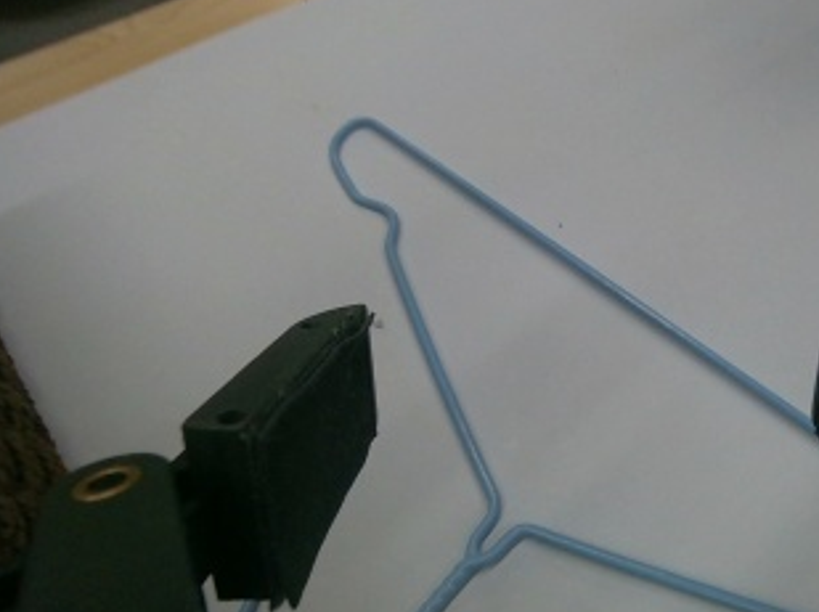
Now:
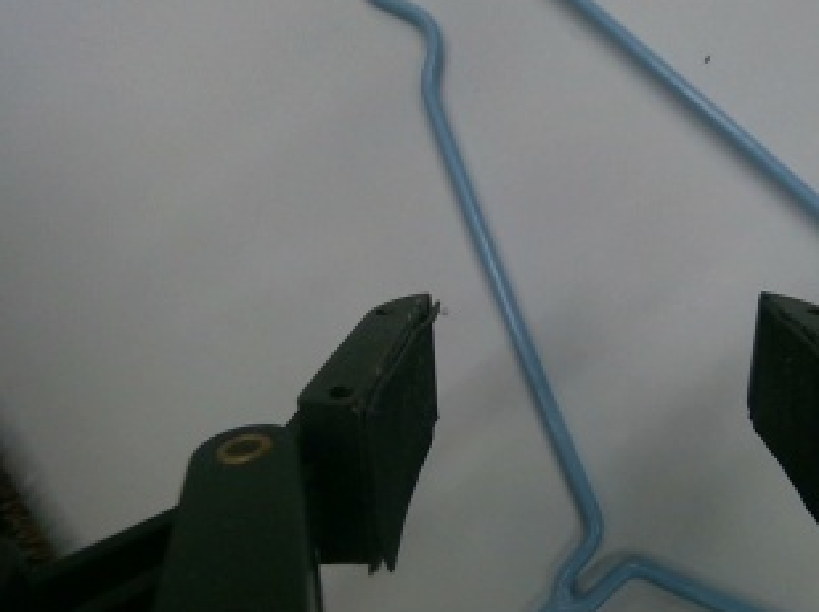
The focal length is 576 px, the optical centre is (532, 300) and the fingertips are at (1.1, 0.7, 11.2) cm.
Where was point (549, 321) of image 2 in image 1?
[476, 369]
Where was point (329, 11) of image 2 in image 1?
[327, 207]
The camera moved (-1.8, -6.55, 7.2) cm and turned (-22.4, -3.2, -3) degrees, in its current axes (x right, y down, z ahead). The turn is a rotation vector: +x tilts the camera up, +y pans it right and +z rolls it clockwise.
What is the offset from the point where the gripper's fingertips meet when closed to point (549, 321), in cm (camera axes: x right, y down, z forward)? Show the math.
In image 1: (476, 369)
Lens distortion: small
Corrected for the turn = (476, 369) rotated by (22.4, 3.2, 3) degrees = (510, 137)
Parallax in y = 137 - 321 = -184 px
Pixels from centre = 137 - 300 = -163 px
Depth = (focal length * move down - pixels from centre * move ahead) / parallax = (576 * (-6.55) - (-163) * 7.2) / (-184) = (-3772.8 - (-1173.6)) / (-184) = -2599.2 / (-184) = 14.1 cm
Right of the camera = (x - centre x) * depth / focal length = (549 - 532) * 14.1 / 576 = 0.4 cm
Down from the camera = (y - centre y) * depth / focal length = (321 - 300) * 14.1 / 576 = 0.5 cm
From the fingertips = (right, down, depth) - fingertips = (0.4, 0.5, 14.1) - (1.1, 0.7, 11.2) = (-0.7, -0.2, 2.9) cm
Between the fingers? no
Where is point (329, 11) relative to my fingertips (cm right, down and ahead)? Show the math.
In image 1: (327, 207)
Lens distortion: small
Corrected for the turn = (327, 207) rotated by (22.4, 3.2, 3) degrees = (346, -61)
Parallax in y = -61 - 11 = -72 px
Pixels from centre = -61 - 300 = -361 px
Depth = (focal length * move down - pixels from centre * move ahead) / parallax = (576 * (-6.55) - (-361) * 7.2) / (-72) = (-3772.8 - (-2599.2)) / (-72) = -1173.6 / (-72) = 16.3 cm
Right of the camera = (x - centre x) * depth / focal length = (329 - 532) * 16.3 / 576 = -5.7 cm
Down from the camera = (y - centre y) * depth / focal length = (11 - 300) * 16.3 / 576 = -8.2 cm
From the fingertips = (right, down, depth) - fingertips = (-5.7, -8.2, 16.3) - (1.1, 0.7, 11.2) = (-6.8, -8.9, 5.1) cm
Between the fingers? no
